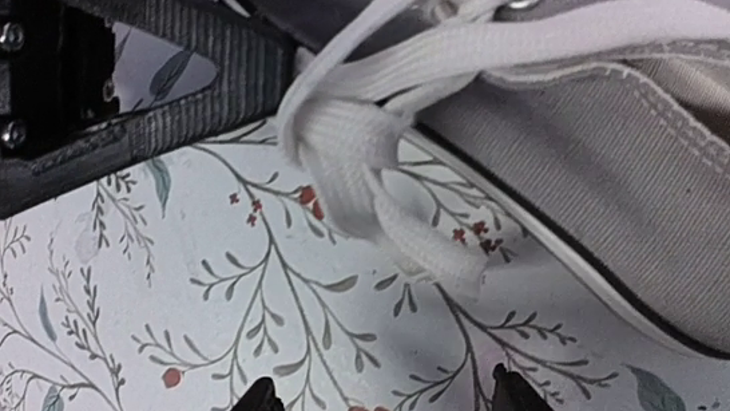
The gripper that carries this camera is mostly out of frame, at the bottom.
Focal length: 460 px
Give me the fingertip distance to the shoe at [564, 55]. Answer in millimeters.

79mm

